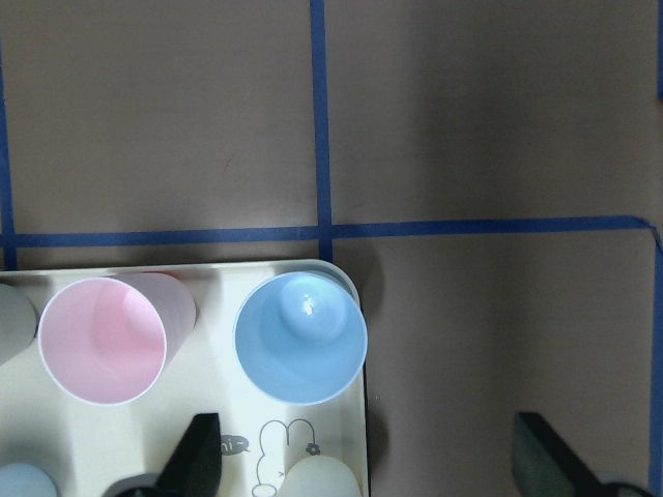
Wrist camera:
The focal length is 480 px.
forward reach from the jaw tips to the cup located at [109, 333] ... 17 cm
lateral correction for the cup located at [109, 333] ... left 17 cm
